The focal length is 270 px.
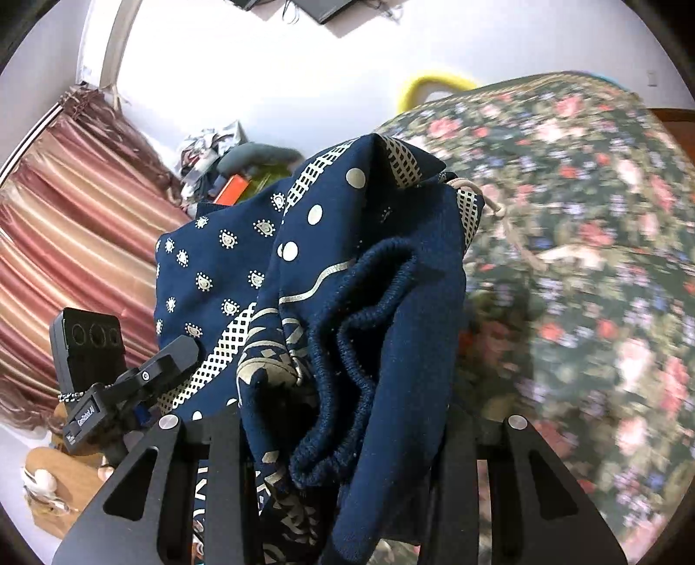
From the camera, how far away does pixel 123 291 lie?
48.43 inches

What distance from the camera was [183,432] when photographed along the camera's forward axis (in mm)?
66

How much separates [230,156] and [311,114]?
1.585 ft

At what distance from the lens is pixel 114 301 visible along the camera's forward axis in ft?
3.882

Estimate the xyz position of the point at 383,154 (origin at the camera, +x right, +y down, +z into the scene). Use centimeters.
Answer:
(1.8, -5.4, 9.7)

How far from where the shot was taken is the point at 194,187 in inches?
51.68

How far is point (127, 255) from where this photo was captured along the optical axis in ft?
4.154

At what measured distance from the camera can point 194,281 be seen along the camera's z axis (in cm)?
16.4

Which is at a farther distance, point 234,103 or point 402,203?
point 234,103

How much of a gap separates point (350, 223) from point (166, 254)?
16.0cm

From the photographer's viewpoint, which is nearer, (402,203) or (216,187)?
(402,203)

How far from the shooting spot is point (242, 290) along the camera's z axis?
0.532ft

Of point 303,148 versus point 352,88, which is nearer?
point 352,88

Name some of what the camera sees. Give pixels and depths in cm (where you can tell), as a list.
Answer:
- floral bedspread (587, 270)
- ribbed elastic hem (348, 348): 7.1 cm
- beige drawstring (500, 209)

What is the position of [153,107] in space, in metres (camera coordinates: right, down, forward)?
(-1.273, -1.246, 1.194)

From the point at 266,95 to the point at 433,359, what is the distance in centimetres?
153.9

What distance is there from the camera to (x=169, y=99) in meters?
1.146

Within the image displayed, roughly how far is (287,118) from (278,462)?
155.8 centimetres
